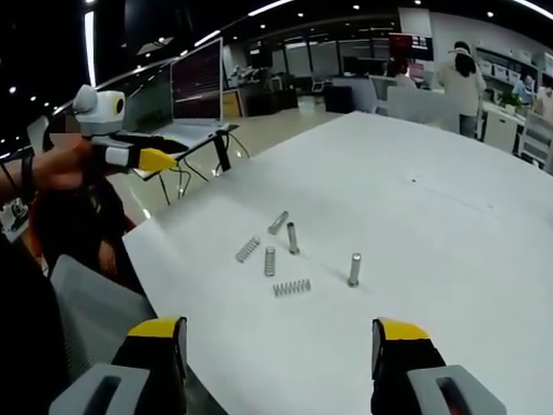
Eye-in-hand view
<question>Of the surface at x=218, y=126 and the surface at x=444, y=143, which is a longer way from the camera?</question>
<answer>surface at x=444, y=143</answer>
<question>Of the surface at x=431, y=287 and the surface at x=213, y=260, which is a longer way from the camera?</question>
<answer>surface at x=213, y=260</answer>
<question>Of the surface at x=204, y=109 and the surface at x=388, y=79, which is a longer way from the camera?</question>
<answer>surface at x=388, y=79</answer>
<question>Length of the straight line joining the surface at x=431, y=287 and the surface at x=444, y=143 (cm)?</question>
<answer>68.6</answer>
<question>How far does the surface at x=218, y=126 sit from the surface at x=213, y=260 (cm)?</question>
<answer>35.6</answer>
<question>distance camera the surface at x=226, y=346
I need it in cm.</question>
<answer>24.4</answer>
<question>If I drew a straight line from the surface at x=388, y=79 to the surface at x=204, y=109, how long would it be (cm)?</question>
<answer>206.7</answer>
